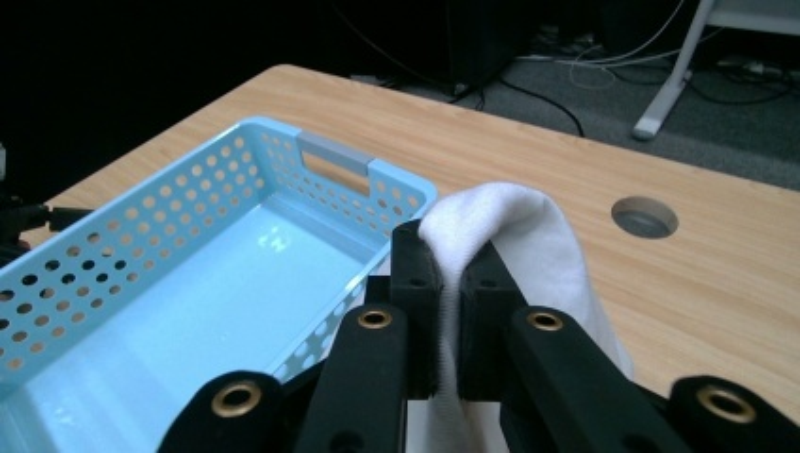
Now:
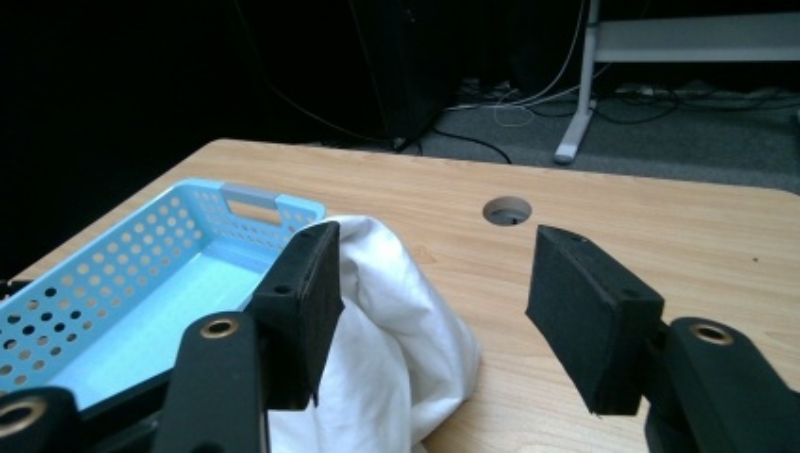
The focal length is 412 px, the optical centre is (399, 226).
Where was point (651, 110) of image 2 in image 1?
[756, 91]
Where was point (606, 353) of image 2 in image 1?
on the gripper
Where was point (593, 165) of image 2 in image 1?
[675, 146]
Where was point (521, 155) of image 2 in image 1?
[594, 123]
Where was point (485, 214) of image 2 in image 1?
[613, 215]
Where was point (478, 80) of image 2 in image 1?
[557, 29]
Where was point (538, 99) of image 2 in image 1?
[624, 60]
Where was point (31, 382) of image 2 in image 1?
[69, 334]
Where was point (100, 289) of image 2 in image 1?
[149, 238]
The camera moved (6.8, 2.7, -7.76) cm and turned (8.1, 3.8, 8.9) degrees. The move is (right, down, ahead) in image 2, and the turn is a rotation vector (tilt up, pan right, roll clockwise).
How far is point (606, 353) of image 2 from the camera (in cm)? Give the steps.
Match in image 1: it moves with the camera, so can't triangulate
Estimated depth: about 7.1 cm
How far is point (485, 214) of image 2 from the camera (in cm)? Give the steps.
Match in image 1: (613, 215)
Lens distortion: small
Without the rotation = (613, 215) rotated by (-8.1, -3.8, -8.9) degrees = (580, 243)
Shift in x = 580 - 485 = 95 px
Pixels from centre = 580 - 399 = 181 px
Depth = (focal length * move right - pixels from centre * move ahead) / shift = (412 * 6.8 - 181 * (-7.76)) / 95 = (2801.6 - (-1404.56)) / 95 = 4206.16 / 95 = 44.3 cm
